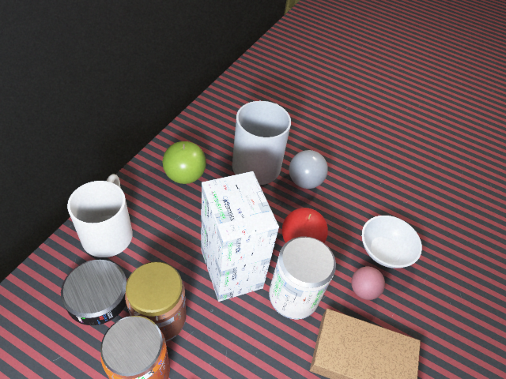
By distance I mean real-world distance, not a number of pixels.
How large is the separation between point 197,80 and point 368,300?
3.041 ft

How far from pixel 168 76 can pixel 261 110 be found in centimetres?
53.9

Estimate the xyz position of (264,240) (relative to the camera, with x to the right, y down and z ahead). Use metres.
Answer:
(0.014, 0.062, 0.531)

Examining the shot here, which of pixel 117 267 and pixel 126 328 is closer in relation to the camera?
pixel 126 328

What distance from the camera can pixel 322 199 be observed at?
2.500ft

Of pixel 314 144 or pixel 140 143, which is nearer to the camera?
pixel 314 144

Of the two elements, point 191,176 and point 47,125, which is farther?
point 47,125

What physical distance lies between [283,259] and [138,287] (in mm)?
180

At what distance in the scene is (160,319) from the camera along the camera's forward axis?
51.9 centimetres

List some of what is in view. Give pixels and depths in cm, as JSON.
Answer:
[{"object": "mug", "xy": [98, 209], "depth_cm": 67.6}, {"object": "bowl", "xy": [391, 242], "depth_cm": 71.6}]

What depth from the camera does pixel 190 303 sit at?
62.2 cm

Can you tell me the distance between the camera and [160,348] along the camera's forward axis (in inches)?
18.70

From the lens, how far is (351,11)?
1170 millimetres

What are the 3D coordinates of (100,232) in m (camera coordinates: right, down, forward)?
(-0.209, 0.059, 0.601)

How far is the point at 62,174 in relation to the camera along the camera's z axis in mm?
981

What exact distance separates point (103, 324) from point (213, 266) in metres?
0.168

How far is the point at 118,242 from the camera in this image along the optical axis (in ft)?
2.099

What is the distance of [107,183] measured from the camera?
0.630 meters
